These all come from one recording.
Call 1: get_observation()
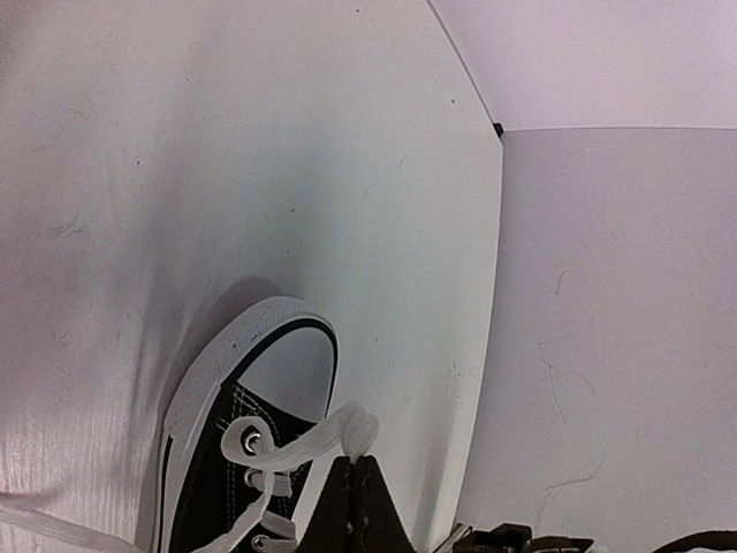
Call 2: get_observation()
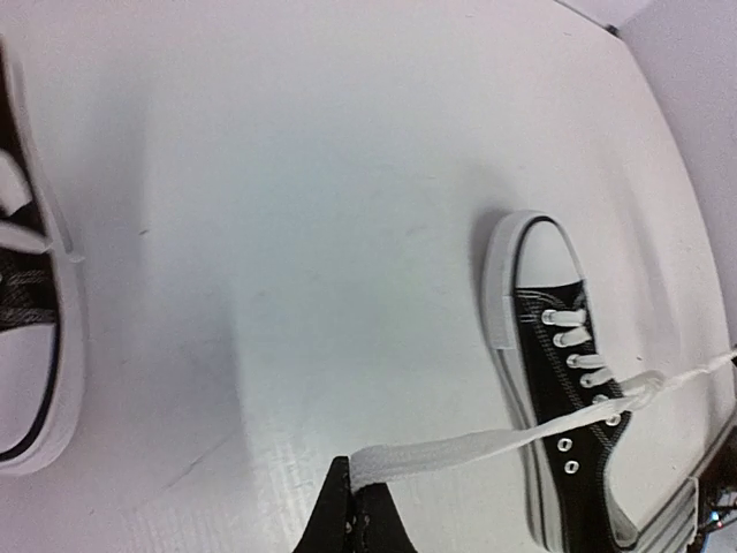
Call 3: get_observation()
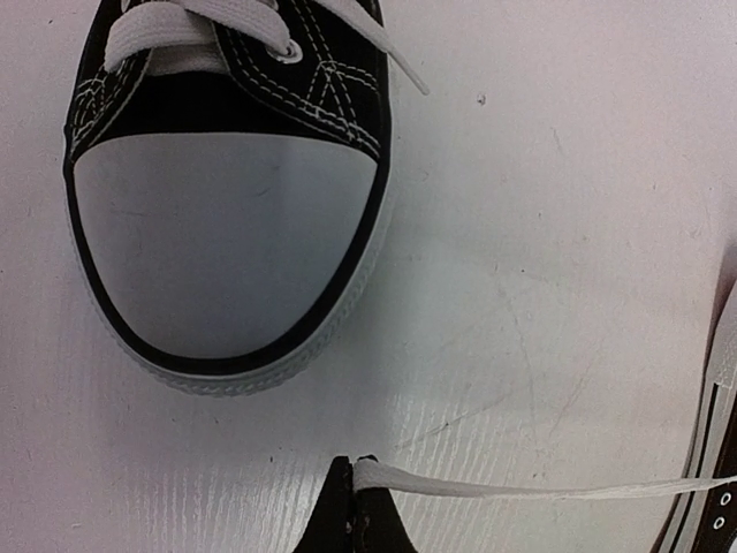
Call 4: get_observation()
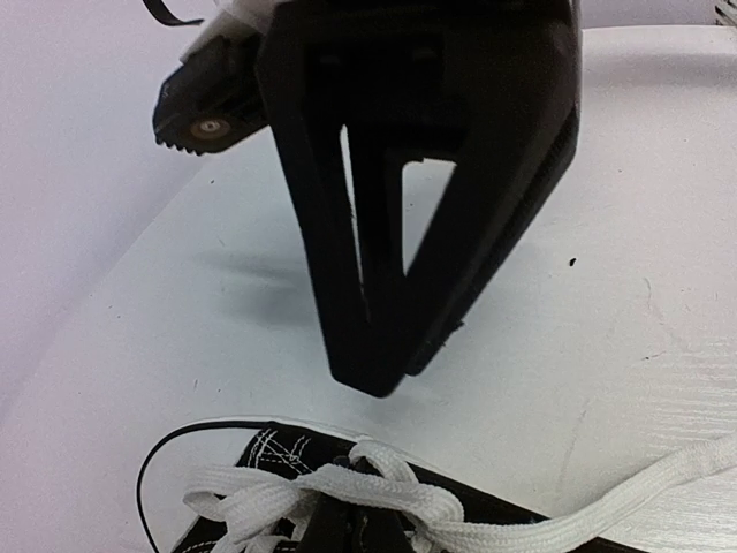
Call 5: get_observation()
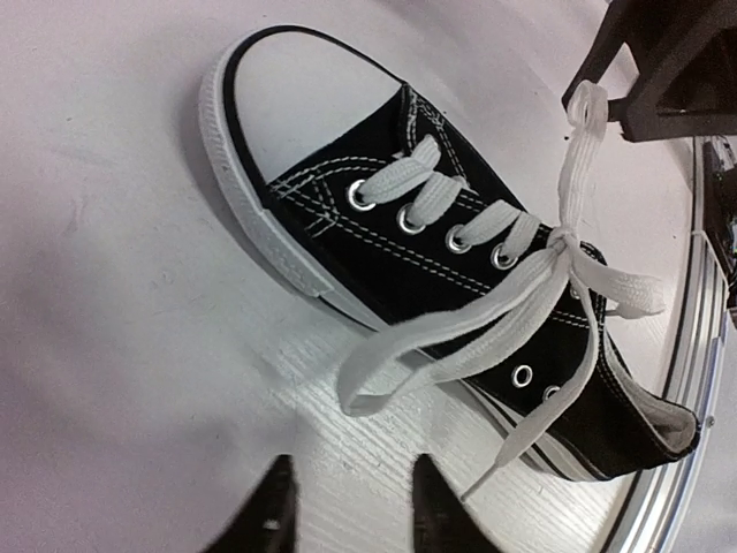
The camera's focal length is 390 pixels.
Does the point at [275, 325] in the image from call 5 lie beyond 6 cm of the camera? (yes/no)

yes

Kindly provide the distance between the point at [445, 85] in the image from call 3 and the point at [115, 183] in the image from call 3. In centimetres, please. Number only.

11.4

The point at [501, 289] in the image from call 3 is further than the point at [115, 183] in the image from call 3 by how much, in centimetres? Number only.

6.8

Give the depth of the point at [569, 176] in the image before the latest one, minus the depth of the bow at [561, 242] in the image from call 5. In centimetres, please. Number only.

8.6

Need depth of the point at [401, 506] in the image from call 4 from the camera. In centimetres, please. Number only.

7.3

